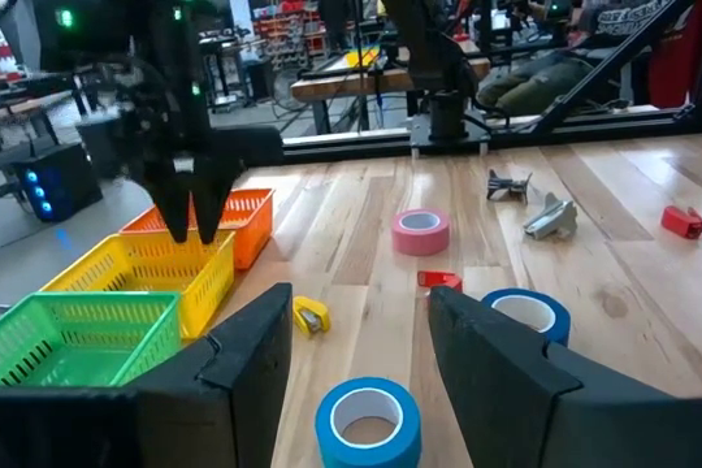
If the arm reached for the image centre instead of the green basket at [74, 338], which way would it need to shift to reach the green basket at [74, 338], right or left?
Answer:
left
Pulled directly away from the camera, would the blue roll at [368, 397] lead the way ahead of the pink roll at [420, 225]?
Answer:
no
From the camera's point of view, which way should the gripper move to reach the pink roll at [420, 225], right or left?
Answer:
right
